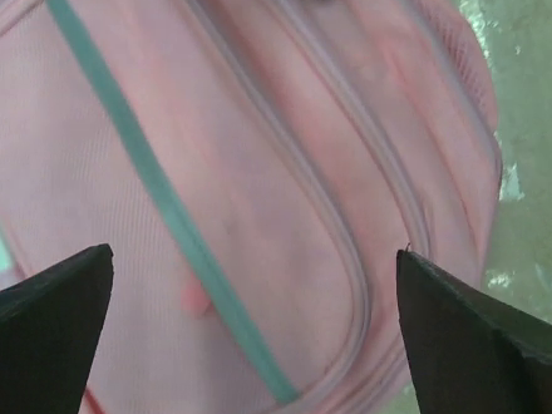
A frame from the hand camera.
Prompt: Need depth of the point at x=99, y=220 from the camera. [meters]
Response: 0.223

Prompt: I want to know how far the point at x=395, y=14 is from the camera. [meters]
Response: 0.227

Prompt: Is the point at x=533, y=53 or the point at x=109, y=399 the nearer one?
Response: point at x=109, y=399

